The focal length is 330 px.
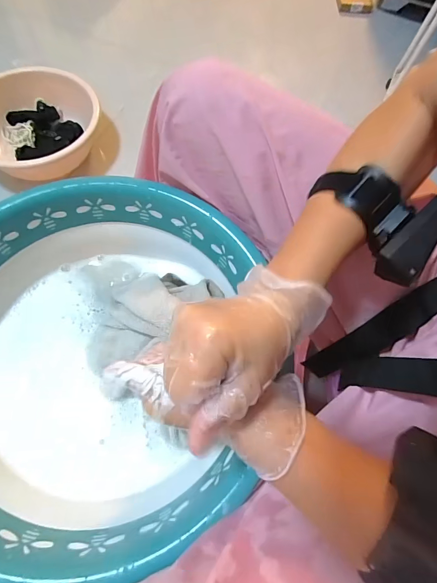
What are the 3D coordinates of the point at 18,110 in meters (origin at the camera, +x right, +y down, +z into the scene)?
(-0.538, -0.487, 0.860)

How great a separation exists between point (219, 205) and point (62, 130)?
0.660 m

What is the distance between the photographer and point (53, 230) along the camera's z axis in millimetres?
391

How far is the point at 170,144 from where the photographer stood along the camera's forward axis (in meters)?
0.339

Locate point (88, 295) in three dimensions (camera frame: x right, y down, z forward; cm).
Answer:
(-17.0, 0.4, 42.9)

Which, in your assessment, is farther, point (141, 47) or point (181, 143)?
point (141, 47)

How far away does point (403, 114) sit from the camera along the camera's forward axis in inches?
9.94

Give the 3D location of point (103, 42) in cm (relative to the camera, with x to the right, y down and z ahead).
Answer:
(-39.0, -85.1, 109.3)

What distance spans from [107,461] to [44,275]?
23.7 cm

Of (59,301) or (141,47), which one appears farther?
(141,47)

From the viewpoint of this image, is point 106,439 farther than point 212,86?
Yes

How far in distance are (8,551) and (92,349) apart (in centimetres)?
19.3

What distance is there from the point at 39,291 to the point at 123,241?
0.411 ft

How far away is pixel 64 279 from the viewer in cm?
43.1

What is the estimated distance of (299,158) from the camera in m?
0.321

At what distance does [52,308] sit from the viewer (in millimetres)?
414

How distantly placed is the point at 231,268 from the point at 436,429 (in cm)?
23.5

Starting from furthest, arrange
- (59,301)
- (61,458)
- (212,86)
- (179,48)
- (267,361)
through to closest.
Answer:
(179,48) > (59,301) > (61,458) > (212,86) > (267,361)

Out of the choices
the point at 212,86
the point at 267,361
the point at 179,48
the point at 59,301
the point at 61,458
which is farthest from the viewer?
the point at 179,48

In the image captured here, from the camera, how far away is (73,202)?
14.70 inches

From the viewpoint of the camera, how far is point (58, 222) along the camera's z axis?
386mm

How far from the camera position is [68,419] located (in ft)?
1.229

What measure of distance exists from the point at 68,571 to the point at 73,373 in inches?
7.50
